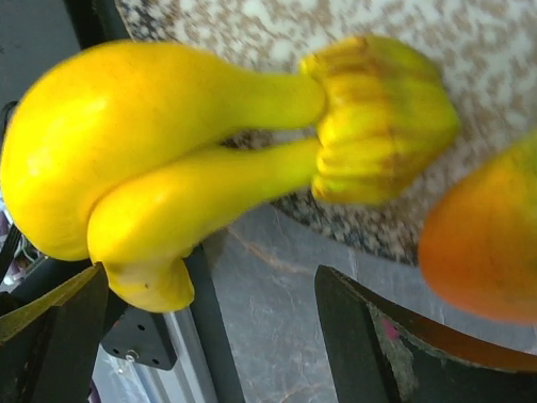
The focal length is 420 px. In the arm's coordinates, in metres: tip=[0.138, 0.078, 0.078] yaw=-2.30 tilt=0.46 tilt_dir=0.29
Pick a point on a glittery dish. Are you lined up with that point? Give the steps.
Glittery dish: at (484, 23)
Spot straight below the gripper: (269, 182)
Offset right in the picture ≈ 0.067 m
Offset up in the picture ≈ 0.078 m
Picture right, in the arm's axes = (cos(yaw), sin(yaw)) = (cos(-2.30), sin(-2.30)) = (-0.666, -0.746)
Picture up, in the arm's axes = (-sin(yaw), cos(yaw)) = (0.746, -0.666)
Move = offset right × picture right + offset up × picture up = 0.067 × (-0.666, -0.746) + 0.078 × (0.746, -0.666) = (0.014, -0.102) m
Goal = tip + move = (0.138, 0.078) + (0.014, -0.102) = (0.152, -0.024) m
Distance to move = √(0.014² + (-0.102)²) = 0.103 m
Lined up (within 0.02 m)? 0.103 ≥ 0.02, so no
